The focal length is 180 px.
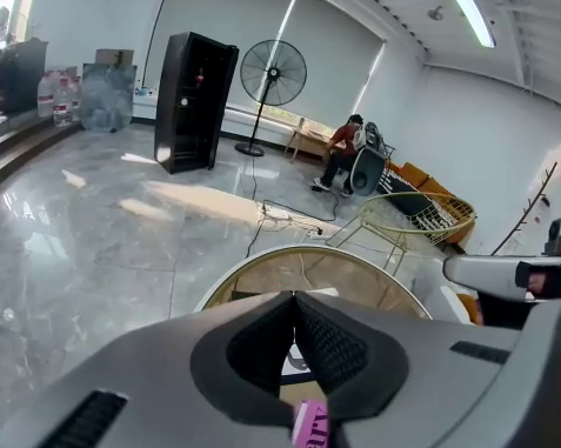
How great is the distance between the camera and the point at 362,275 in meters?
0.490

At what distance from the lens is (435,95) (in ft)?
6.627

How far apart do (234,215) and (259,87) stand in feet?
5.509

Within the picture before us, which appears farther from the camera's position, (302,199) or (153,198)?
(302,199)

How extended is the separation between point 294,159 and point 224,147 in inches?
42.04

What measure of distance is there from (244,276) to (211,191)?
1.090 m

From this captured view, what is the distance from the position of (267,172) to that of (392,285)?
1.681 m

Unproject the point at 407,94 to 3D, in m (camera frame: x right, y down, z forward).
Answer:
(2.500, -2.497, 2.444)

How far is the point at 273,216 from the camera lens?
1.291 m

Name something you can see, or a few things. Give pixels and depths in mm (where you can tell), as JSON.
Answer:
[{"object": "standing fan", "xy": [272, 77], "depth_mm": 1649}, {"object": "black cabinet", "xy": [192, 101], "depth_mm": 1099}, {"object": "book", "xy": [312, 442]}, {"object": "seated person", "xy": [341, 146]}]

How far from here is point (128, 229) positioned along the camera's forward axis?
0.794m

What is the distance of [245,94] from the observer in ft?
7.299

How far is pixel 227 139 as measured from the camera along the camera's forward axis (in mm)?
2396

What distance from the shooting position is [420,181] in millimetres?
2366

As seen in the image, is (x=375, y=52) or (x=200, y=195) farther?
(x=375, y=52)

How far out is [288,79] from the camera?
170.0cm

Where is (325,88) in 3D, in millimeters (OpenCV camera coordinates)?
(717, -2201, 2348)
